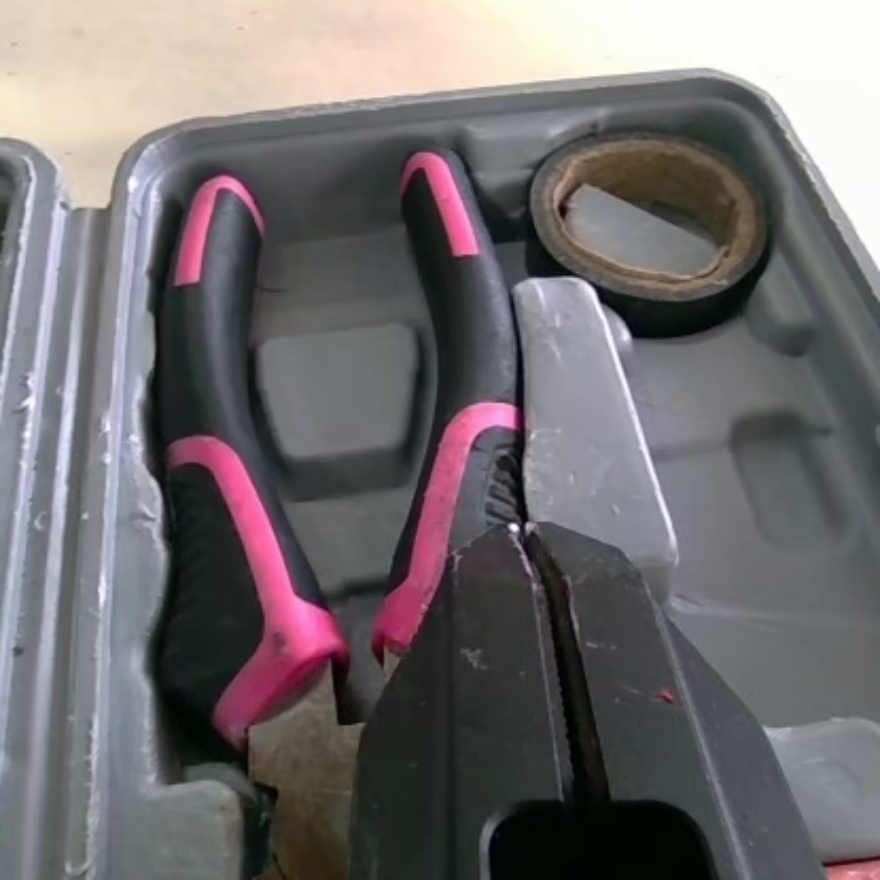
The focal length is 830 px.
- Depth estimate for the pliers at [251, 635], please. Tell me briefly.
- From the lens, the pliers at [251, 635] is about 10.1 centimeters away.
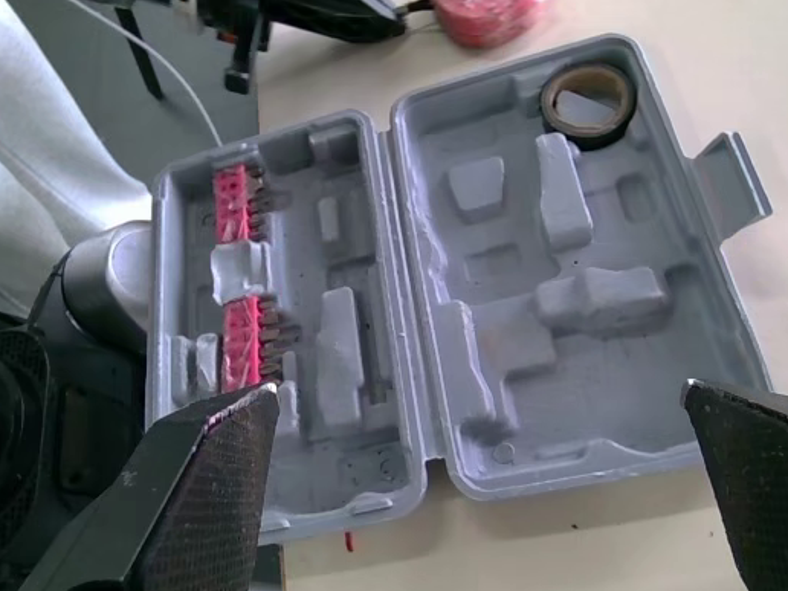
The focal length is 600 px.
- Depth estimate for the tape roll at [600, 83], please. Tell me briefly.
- From the lens, the tape roll at [600, 83] is about 27.9 centimeters away.
